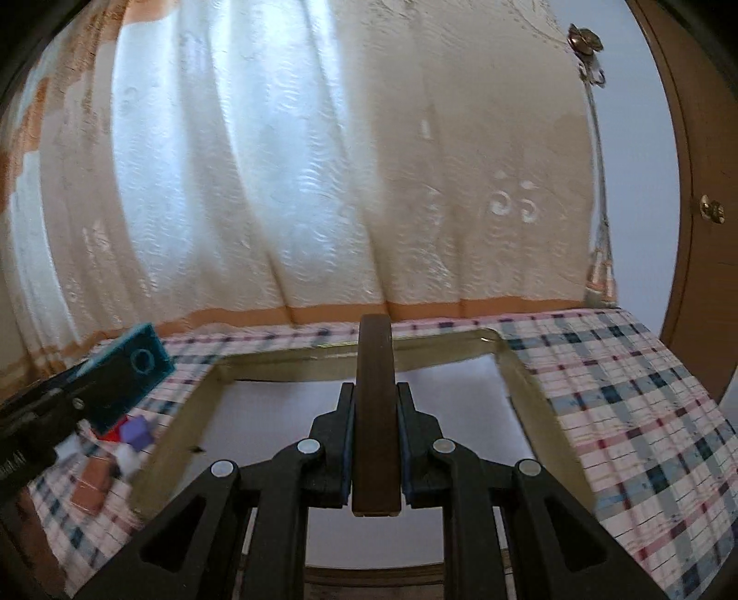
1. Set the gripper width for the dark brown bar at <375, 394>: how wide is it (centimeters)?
Roughly 1.5 centimeters
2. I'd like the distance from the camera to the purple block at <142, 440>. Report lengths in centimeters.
Roughly 20.8 centimeters
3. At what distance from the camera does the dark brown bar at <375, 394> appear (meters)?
Roughly 0.107 meters
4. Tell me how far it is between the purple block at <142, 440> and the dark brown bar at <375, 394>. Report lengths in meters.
Roughly 0.288 meters
